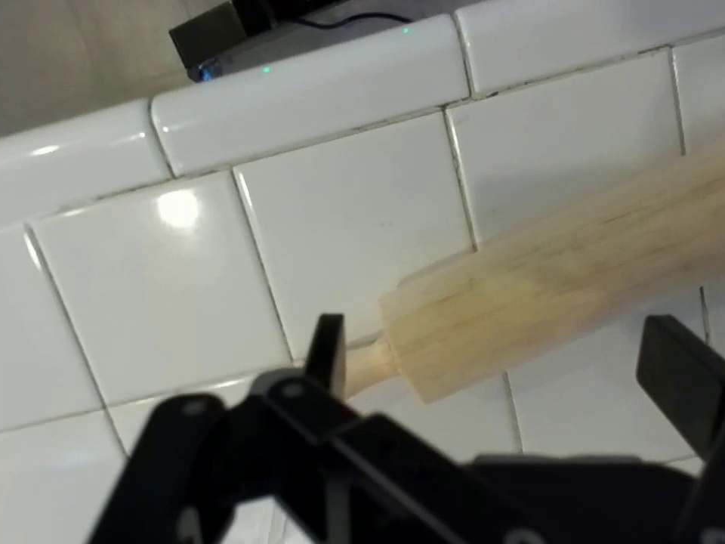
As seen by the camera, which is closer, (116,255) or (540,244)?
(540,244)

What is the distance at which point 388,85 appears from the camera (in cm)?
27.2

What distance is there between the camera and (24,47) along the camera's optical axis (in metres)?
1.20

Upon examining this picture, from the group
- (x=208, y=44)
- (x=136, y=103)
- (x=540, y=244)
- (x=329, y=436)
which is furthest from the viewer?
(x=208, y=44)

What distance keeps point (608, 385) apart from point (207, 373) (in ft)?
0.74

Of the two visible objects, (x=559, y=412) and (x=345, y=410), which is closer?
(x=345, y=410)

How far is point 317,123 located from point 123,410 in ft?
0.65

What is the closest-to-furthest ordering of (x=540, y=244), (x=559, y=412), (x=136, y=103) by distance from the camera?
(x=540, y=244), (x=136, y=103), (x=559, y=412)

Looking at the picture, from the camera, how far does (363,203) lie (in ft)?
0.94

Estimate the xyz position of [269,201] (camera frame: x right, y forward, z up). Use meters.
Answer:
(-0.048, 0.290, 0.037)

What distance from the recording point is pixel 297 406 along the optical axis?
11.1 cm

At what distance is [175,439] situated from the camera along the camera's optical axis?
101mm

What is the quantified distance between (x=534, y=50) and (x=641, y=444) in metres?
0.23

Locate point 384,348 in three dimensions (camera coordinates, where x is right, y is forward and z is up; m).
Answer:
(0.012, 0.286, -0.040)

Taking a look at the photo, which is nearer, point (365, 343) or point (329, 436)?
point (329, 436)

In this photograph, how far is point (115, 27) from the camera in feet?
3.83

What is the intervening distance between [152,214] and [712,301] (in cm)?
30.0

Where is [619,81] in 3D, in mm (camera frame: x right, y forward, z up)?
(125, 264, 93)

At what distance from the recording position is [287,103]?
277mm

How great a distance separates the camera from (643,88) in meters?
0.26

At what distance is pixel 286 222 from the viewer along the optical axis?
29.2cm

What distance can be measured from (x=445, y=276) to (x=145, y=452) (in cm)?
18.4

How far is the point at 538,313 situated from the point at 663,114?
0.400 feet
